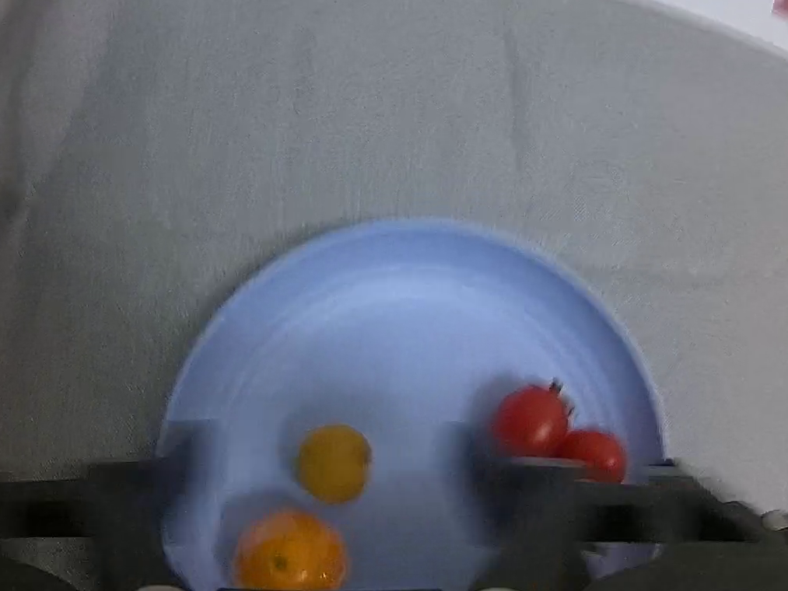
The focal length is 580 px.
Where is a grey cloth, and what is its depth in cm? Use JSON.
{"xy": [15, 139], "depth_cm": 21.8}
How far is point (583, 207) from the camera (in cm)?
25.9
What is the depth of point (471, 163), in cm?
26.2
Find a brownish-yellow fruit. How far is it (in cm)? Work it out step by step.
Position in the image: (334, 455)
Opposite edges: (298, 455), (368, 471)
Size in pixels = √((368 - 298)² + (471 - 455)²) = 72 px
Physical size ≈ 2.4 cm
Depth = focal length × physical size / size in pixels = 580 × 2.4 / 72 = 19.3 cm
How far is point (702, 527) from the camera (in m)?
0.072
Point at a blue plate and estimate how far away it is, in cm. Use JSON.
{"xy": [395, 332], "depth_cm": 21.9}
